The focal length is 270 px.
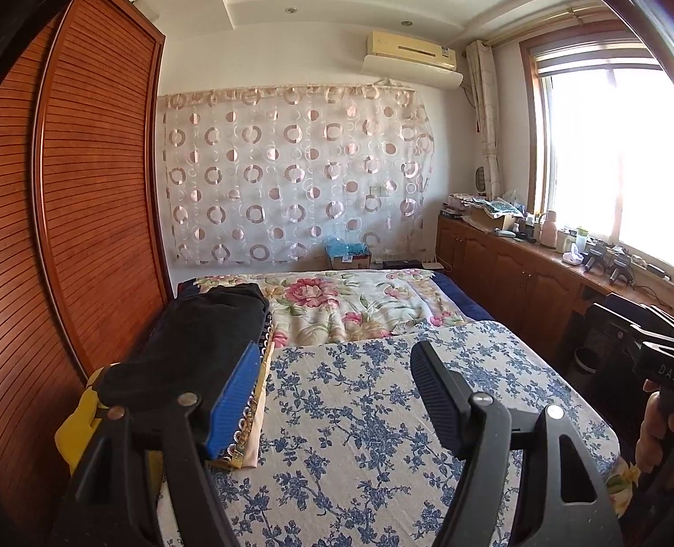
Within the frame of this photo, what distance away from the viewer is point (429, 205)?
221.3 centimetres

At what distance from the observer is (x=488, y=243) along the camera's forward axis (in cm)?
167.3

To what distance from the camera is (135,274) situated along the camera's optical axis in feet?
2.82

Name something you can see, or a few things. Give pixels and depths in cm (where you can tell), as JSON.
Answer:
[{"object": "rose-patterned blanket", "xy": [352, 304], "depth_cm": 120.2}, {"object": "wooden wardrobe", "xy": [76, 225]}, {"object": "wooden cabinet", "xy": [514, 273], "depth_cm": 143.6}, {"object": "blue-flowered sheet", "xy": [360, 422], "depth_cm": 32.8}]

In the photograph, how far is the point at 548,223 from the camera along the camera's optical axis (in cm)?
132.8

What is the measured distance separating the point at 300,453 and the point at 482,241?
1.88 meters

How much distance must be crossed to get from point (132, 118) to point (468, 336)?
1.35 meters

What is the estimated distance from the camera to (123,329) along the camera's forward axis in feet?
2.38

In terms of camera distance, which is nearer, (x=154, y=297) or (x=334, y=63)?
(x=154, y=297)

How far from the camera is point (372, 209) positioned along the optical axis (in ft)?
7.04

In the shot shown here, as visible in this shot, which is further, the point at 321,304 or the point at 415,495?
the point at 321,304

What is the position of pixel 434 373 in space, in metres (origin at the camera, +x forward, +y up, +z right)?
(0.088, -0.036, 0.036)

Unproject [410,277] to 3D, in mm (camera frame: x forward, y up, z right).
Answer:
(1513, -20, 422)

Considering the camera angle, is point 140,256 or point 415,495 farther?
point 140,256

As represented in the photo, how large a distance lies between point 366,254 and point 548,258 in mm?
1324

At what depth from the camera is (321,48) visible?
1.61 metres

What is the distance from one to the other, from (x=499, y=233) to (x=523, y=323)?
0.62 metres

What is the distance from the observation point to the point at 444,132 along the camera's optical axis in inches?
79.27
